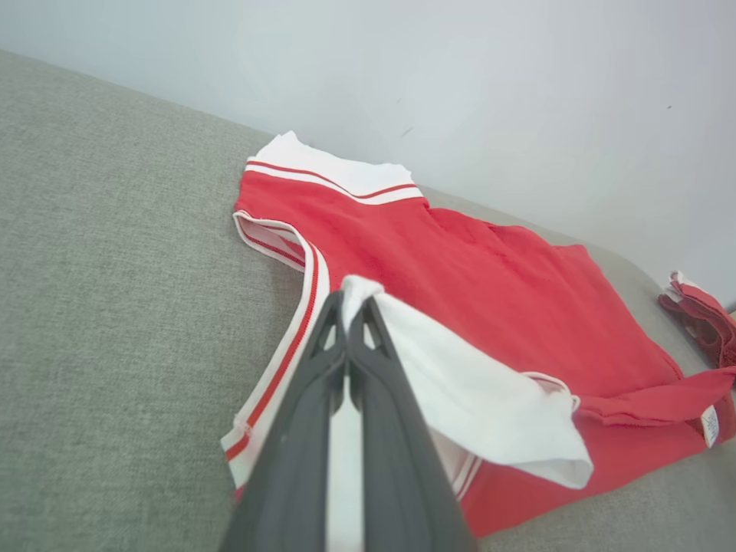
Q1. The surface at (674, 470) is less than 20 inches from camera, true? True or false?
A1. True

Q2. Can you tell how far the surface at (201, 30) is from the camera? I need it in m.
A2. Maybe 0.41 metres.

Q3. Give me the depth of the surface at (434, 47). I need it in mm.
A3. Looks like 475 millimetres.

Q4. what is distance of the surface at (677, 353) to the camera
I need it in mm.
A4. The surface at (677, 353) sits about 421 millimetres away.

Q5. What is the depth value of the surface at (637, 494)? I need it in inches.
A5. That's 9 inches.

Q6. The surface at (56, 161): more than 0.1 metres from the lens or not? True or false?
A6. True

